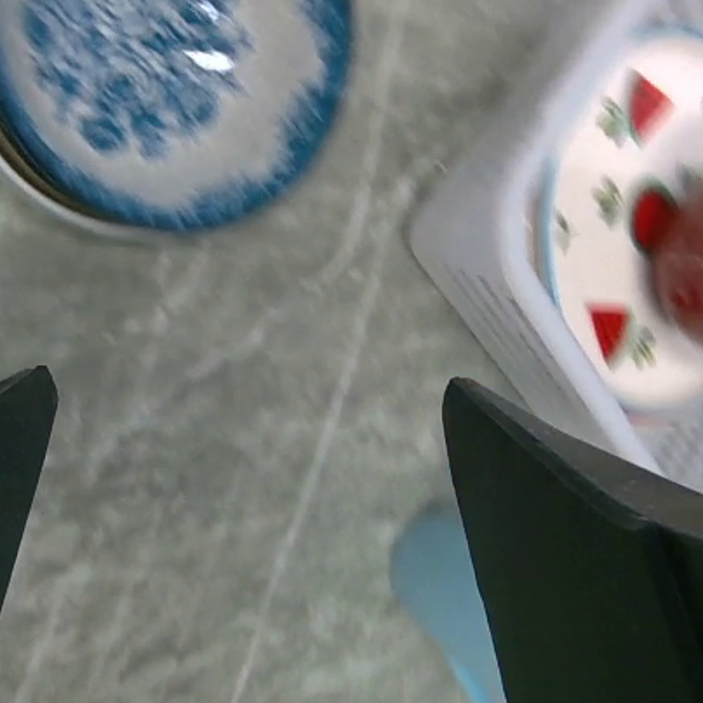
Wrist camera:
<question>To centre the blue-patterned bowl seen at (x=160, y=28), which direction would be productive to pan, right or left?</question>
<answer>left</answer>
<question>Would the top plate seen at (x=676, y=119) be cut away before the middle if you cropped the photo bit by bit from its right side?</question>
<answer>yes</answer>
